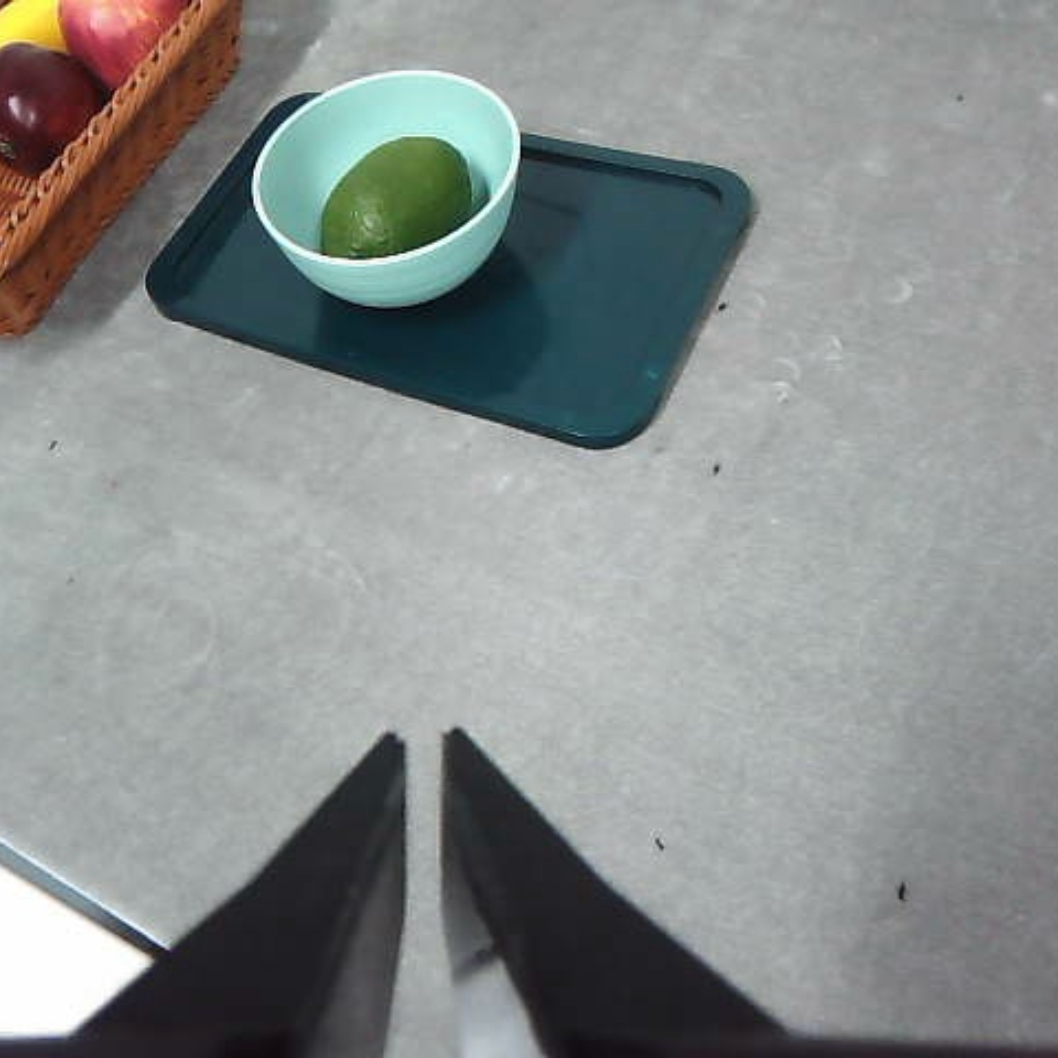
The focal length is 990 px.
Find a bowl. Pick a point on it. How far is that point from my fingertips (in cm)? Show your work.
Where the fingertips would meet: at (426, 764), depth ≈ 12.3 cm
Bowl: at (289, 219), depth ≈ 45.1 cm
Ahead = object depth − fingertip depth = 45.1 − 12.3 = 32.8 cm
Right of the fingertips ≈ -5.9 cm
Down from the fingertips ≈ -16.9 cm
Distance = √(ahead² + right² + down²) = √(32.8² + (-5.9)² + (-16.9)²) = 37.4 cm
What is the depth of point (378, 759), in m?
0.114
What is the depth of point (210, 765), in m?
0.375
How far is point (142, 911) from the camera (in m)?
0.352
